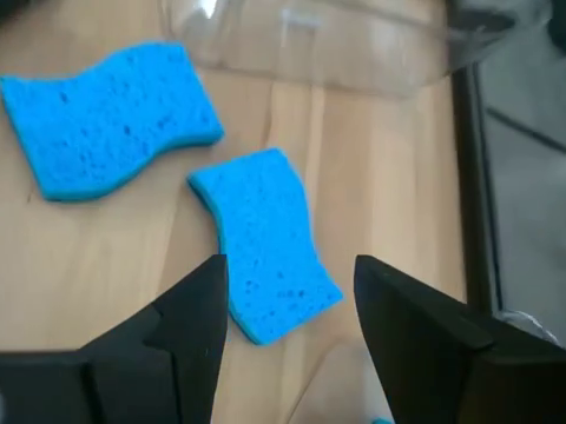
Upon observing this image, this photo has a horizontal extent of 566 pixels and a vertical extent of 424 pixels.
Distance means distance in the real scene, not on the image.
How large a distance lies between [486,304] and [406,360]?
279 mm

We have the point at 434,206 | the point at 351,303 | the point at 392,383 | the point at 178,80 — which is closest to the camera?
the point at 392,383

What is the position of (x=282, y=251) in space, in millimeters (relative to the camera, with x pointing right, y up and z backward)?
(-1, -24, -229)

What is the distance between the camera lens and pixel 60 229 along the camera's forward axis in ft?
0.621

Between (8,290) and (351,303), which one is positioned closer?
(8,290)

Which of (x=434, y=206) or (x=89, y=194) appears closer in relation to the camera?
(x=89, y=194)

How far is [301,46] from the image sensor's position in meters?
0.316

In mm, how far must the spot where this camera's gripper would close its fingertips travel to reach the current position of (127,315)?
124

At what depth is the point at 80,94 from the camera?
200 mm

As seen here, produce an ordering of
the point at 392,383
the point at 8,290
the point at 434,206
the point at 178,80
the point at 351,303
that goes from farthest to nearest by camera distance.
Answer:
the point at 434,206 > the point at 351,303 > the point at 178,80 > the point at 8,290 > the point at 392,383

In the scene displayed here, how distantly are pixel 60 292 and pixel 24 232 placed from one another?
3.6cm

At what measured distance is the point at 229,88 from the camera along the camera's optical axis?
0.270 m

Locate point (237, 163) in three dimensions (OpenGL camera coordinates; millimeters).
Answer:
(-28, 30, -233)

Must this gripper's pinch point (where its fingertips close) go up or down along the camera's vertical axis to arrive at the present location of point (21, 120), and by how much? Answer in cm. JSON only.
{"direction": "up", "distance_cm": 6.5}

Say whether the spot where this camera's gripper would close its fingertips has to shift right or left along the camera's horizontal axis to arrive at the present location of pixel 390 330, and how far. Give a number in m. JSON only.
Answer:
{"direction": "right", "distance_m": 0.022}

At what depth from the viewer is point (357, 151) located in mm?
319

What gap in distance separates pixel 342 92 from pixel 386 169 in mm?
75

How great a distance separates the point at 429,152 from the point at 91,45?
29.2cm

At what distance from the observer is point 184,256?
0.220 meters

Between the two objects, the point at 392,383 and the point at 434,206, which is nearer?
the point at 392,383

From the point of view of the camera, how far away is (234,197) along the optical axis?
8.82 inches

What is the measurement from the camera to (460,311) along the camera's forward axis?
0.073 m

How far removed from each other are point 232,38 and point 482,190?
0.244m

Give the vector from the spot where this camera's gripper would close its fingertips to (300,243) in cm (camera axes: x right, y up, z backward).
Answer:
(0.9, 0.0, -12.7)

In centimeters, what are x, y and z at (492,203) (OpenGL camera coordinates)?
(17.9, 0.8, -34.3)

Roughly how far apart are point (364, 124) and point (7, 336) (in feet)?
0.953

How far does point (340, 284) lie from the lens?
0.269m
